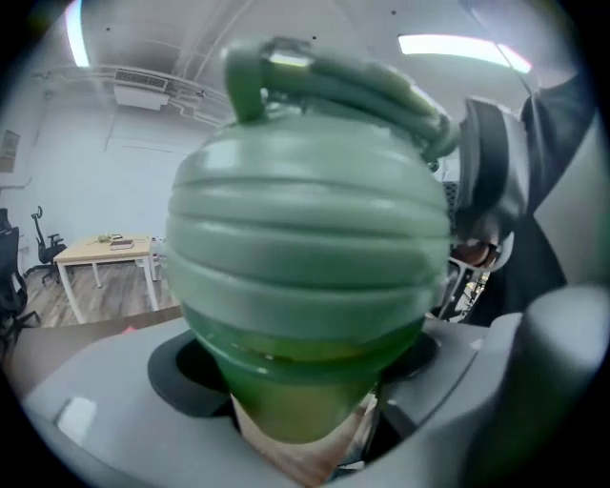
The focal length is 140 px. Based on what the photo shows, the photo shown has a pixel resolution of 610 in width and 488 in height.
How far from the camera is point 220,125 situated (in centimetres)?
213.5

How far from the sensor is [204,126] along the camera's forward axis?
7.188ft
